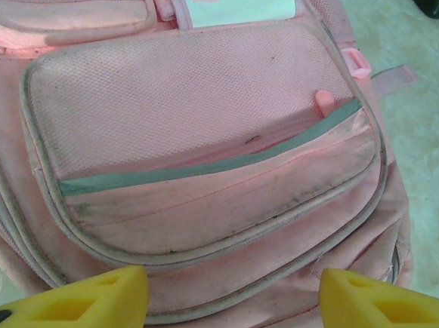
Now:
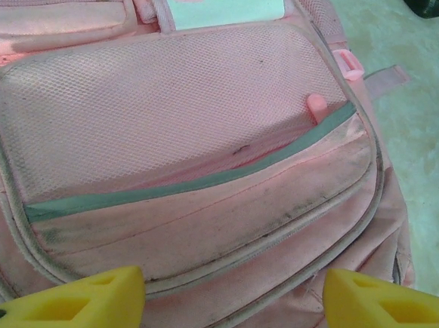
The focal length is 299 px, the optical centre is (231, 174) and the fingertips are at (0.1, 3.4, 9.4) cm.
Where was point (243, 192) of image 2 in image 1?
[254, 178]
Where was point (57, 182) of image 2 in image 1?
[86, 163]
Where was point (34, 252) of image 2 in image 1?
[67, 223]
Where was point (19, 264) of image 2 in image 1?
[53, 233]
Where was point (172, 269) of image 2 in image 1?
[189, 243]
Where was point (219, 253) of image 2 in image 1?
[232, 231]
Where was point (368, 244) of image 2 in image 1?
[370, 232]
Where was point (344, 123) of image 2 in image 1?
[350, 117]
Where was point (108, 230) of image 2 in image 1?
[132, 206]
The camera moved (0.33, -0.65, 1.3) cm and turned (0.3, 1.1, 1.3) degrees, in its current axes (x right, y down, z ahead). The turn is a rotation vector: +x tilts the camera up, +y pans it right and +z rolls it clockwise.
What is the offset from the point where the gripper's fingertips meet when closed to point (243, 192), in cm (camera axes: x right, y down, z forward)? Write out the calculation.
Same point in image 1: (254, 178)
Lens distortion: small
Corrected for the turn = (254, 178) rotated by (-0.3, -1.1, -1.3) degrees = (248, 179)
Shift in y = 179 − 192 = -13 px
Pixels from centre = 179 − 174 = 5 px
Depth = (focal length × move down − pixels from centre × move ahead) ÷ shift = (299 × (-0.65) − 5 × 1.3) ÷ (-13) = (-194.35 − 6.5) ÷ (-13) = -200.85 ÷ (-13) = 15.4 cm
Right of the camera = (x − centre x) × depth ÷ focal length = (243 − 231) × 15.4 ÷ 299 = 0.6 cm
Down from the camera = (y − centre y) × depth ÷ focal length = (192 − 174) × 15.4 ÷ 299 = 0.9 cm
From the fingertips = (right, down, depth) − fingertips = (0.6, 0.9, 15.4) − (0.1, 3.4, 9.4) = (0.5, -2.5, 6.0) cm
Is that point where the fingertips would close? no
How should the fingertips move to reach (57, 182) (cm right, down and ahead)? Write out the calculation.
Same point in image 1: (86, 163)
Lens distortion: small
Corrected for the turn = (86, 163) rotated by (-0.3, -1.1, -1.3) degrees = (79, 168)
Shift in x = 79 − 57 = 22 px
Pixels from centre = 79 − 231 = -152 px
Depth = (focal length × move right − pixels from centre × move ahead) ÷ shift = (299 × 0.33 − (-152) × 1.3) ÷ 22 = (98.67 − (-197.6)) ÷ 22 = 296.27 ÷ 22 = 13.5 cm
Right of the camera = (x − centre x) × depth ÷ focal length = (57 − 231) × 13.5 ÷ 299 = -7.9 cm
Down from the camera = (y − centre y) × depth ÷ focal length = (182 − 174) × 13.5 ÷ 299 = 0.4 cm
From the fingertips = (right, down, depth) − fingertips = (-7.9, 0.4, 13.5) − (0.1, 3.4, 9.4) = (-8.0, -3.0, 4.1) cm
Is that point where the fingertips would close? no
